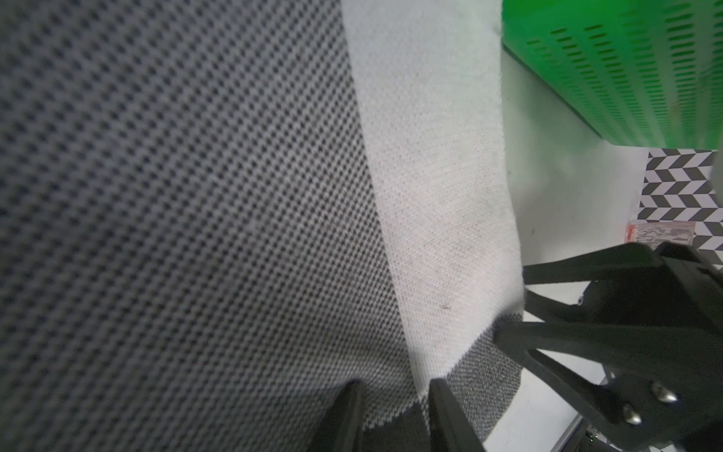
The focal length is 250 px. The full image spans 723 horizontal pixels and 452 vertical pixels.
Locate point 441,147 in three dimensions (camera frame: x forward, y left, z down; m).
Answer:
(0.088, -0.025, -0.027)

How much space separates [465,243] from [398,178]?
45 mm

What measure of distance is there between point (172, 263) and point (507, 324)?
0.139 m

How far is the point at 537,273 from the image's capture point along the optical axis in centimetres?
14.9

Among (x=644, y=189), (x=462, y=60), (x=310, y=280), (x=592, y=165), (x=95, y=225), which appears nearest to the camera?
(x=95, y=225)

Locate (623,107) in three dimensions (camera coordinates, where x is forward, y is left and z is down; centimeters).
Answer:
(18.7, -18.8, -8.7)

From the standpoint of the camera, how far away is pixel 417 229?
0.085 metres

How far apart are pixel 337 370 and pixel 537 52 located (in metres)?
0.180

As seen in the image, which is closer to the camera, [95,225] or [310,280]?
[95,225]

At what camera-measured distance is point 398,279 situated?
8.5 centimetres

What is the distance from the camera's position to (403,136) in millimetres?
76

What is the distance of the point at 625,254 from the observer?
0.133 metres

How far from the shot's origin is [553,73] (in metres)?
0.159

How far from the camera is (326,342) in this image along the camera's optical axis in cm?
7.3

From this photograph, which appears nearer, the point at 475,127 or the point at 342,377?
the point at 342,377

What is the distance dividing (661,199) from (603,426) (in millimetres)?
648

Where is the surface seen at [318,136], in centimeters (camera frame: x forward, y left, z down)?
(6.2, 1.2, -2.2)

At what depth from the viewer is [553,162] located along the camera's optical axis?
202mm

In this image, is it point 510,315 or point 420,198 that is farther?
point 510,315

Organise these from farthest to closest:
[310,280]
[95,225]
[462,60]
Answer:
[462,60] → [310,280] → [95,225]

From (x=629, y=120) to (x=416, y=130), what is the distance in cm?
24.2

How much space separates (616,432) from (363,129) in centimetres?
16.4

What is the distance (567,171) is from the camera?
0.733ft
